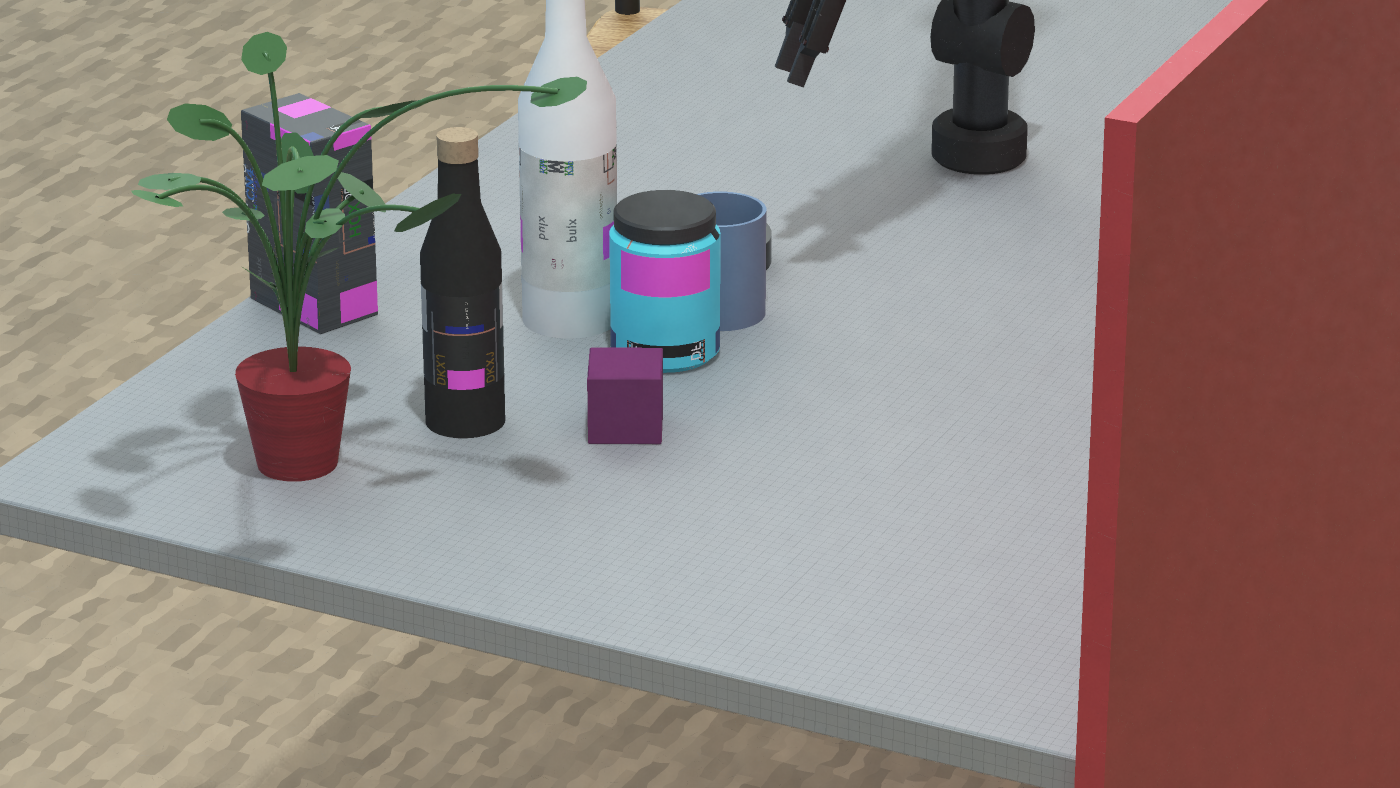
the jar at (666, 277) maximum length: 0.14 m
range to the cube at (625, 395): 2.96 m
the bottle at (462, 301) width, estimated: 0.06 m
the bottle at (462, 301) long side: 0.24 m
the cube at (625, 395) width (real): 0.06 m
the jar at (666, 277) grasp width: 0.08 m
